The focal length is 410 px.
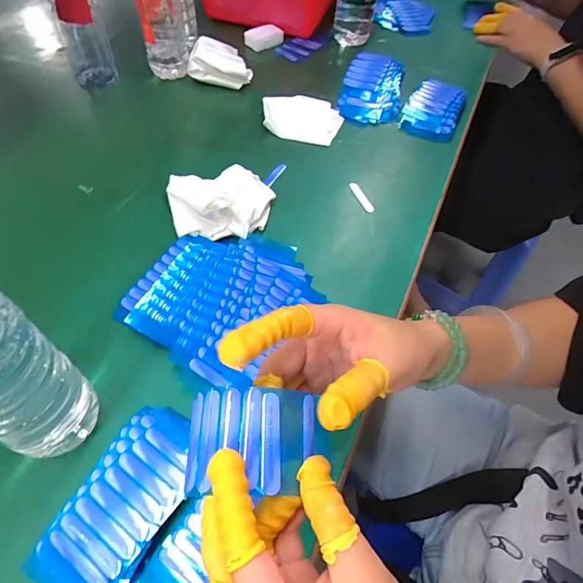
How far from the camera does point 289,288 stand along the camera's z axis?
1.274ft

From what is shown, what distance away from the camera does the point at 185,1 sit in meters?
0.621

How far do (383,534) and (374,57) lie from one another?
666 mm

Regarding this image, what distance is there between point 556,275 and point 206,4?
1.032m

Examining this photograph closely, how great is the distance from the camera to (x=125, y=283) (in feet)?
1.304

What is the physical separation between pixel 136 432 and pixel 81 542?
7.2 centimetres

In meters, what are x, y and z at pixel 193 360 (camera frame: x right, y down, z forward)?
(-0.081, 0.057, 0.338)

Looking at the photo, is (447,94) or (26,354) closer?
(26,354)

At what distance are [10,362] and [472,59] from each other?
89.4 cm

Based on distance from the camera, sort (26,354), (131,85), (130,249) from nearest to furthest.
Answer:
(26,354) → (130,249) → (131,85)

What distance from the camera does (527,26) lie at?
0.797 m

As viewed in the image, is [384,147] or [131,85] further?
[131,85]

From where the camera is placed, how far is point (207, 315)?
361 millimetres

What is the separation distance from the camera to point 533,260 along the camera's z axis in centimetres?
104.7

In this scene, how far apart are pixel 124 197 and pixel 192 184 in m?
0.083

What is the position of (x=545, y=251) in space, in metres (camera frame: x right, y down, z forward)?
(0.631, -0.100, 1.019)

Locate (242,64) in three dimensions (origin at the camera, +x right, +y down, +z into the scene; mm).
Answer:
(-72, -332, 598)

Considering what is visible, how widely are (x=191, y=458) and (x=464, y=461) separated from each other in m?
0.355

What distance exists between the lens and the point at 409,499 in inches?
18.85

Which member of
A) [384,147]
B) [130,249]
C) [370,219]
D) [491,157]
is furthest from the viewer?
[491,157]

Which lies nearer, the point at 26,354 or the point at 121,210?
the point at 26,354

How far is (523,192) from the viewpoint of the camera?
0.779 m

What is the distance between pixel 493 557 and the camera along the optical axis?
320 mm
